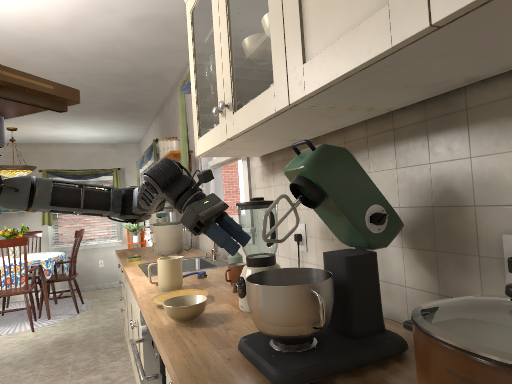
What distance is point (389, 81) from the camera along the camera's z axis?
2.399ft

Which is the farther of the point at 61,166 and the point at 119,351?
the point at 61,166

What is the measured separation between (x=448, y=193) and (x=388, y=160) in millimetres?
209

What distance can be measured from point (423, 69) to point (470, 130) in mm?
224

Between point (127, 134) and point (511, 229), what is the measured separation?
5.534 m

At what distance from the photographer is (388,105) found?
3.055 ft

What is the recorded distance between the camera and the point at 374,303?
86.6 cm

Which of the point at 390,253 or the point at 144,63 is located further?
the point at 144,63

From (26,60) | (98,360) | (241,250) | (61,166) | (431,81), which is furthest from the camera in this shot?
(61,166)

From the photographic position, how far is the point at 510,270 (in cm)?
70.5

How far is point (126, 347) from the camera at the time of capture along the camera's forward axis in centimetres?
339.7

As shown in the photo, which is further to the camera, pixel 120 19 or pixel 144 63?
pixel 144 63

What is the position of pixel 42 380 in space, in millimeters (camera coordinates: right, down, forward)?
(-1663, 1468, 2831)

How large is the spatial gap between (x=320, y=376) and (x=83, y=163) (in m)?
6.164

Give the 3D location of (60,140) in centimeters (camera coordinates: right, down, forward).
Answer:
(-306.3, -80.7, 569.5)

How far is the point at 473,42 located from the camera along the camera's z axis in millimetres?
563

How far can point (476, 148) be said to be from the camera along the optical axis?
0.788 meters

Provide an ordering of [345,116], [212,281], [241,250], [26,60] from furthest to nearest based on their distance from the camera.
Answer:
[26,60], [241,250], [212,281], [345,116]

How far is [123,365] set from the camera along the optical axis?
3.006 meters

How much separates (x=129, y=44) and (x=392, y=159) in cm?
221.3

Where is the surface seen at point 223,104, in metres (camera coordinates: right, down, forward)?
(-0.109, -0.293, 1.219)

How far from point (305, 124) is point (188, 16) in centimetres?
95.0

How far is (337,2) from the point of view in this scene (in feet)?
2.270
